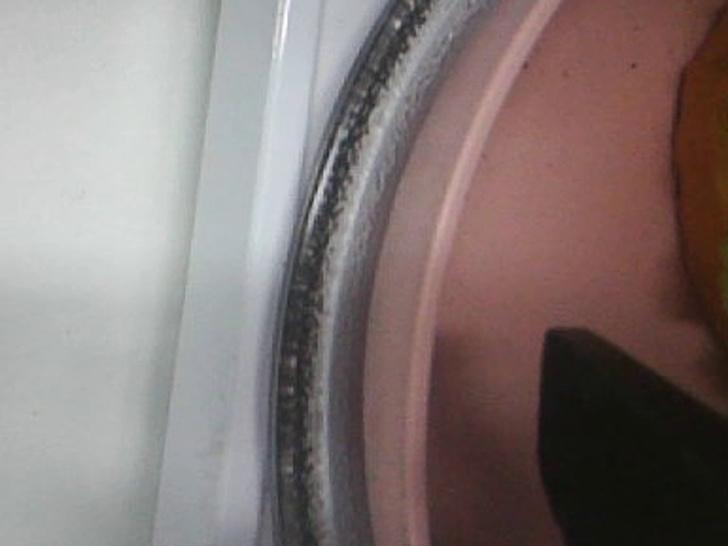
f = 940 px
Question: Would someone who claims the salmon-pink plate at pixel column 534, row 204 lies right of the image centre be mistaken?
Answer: no

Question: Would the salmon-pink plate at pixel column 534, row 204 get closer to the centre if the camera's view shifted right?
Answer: yes

